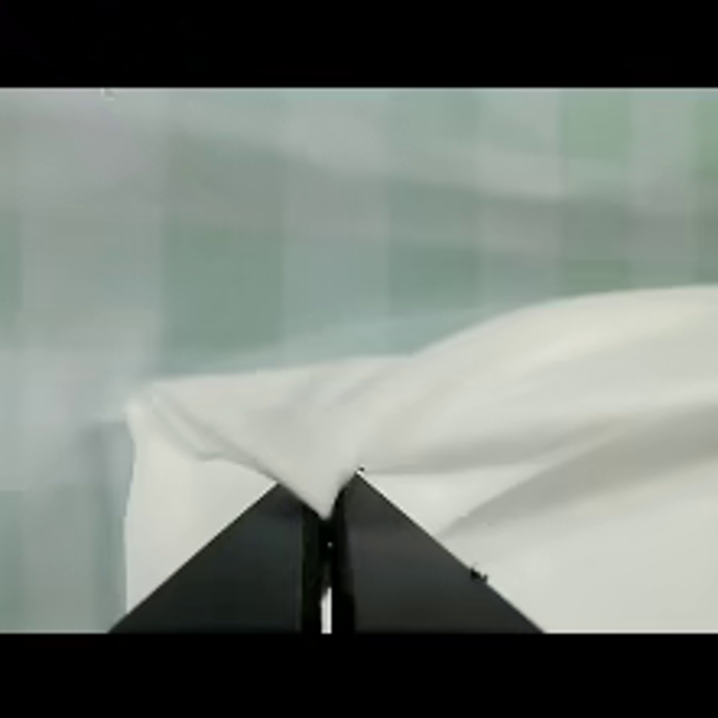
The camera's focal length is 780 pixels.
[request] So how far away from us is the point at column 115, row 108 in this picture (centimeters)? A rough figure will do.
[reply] Approximately 22 centimeters.
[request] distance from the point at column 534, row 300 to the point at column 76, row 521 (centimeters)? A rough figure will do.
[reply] Approximately 18 centimeters.
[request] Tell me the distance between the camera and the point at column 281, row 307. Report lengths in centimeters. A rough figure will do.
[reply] Approximately 25 centimeters.
